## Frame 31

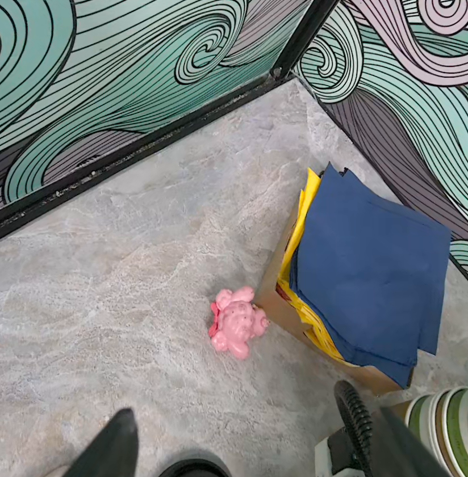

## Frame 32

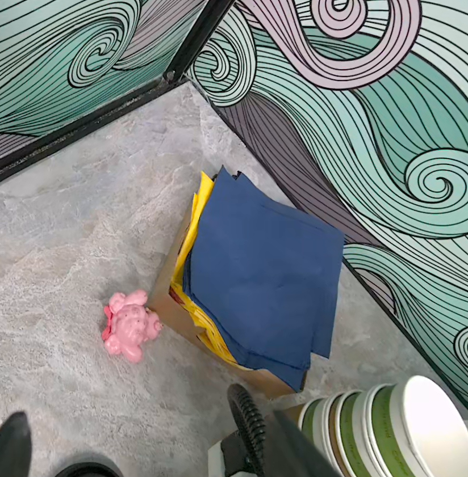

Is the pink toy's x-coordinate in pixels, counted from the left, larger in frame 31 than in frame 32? Yes.
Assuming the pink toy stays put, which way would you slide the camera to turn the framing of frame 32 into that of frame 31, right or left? Left.
